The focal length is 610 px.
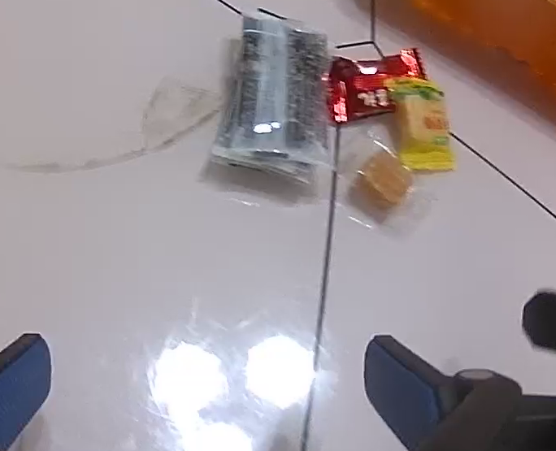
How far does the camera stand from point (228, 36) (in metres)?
0.293

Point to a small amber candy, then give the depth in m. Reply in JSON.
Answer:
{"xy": [384, 179], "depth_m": 0.251}

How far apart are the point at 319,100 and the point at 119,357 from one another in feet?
0.441

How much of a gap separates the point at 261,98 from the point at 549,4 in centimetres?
16.3

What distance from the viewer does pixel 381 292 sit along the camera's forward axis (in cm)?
24.4

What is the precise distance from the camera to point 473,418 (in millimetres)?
87

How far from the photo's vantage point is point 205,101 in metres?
0.270

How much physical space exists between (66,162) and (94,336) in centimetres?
7.6

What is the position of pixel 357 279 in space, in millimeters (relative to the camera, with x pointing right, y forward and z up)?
(32, 245, -22)

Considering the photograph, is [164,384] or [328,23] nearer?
[164,384]

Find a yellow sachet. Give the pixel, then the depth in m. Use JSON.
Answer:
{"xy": [425, 126], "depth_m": 0.270}

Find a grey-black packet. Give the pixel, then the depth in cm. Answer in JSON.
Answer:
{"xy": [275, 101], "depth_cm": 24.7}

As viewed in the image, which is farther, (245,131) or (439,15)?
(439,15)

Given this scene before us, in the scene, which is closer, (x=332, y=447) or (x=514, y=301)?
(x=332, y=447)

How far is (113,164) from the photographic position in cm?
24.5

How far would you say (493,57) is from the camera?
0.331 metres

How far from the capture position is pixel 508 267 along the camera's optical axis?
264 millimetres

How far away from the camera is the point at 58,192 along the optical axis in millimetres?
233

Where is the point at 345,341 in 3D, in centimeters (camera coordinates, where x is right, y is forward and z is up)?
(2.7, 23.1, -4.5)

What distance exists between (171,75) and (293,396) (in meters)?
0.154

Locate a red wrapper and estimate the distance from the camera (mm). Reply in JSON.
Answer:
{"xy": [368, 85], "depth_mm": 275}
